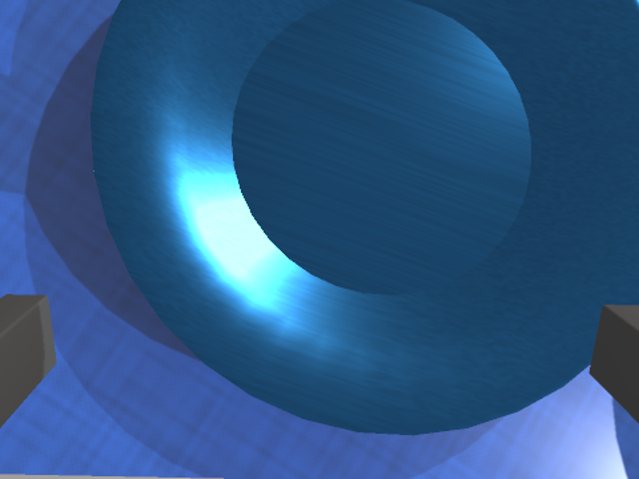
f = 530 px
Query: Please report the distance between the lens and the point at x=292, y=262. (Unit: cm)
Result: about 16.4 cm
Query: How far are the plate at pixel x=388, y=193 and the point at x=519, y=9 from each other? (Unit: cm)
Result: about 7.6 cm
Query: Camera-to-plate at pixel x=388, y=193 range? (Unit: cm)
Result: about 17.1 cm
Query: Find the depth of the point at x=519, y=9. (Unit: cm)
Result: about 17.8 cm
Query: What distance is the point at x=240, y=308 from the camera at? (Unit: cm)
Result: about 15.0 cm
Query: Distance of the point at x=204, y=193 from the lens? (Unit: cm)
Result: about 15.8 cm
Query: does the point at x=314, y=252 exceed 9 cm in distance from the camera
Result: yep
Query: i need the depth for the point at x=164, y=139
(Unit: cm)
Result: about 15.4 cm
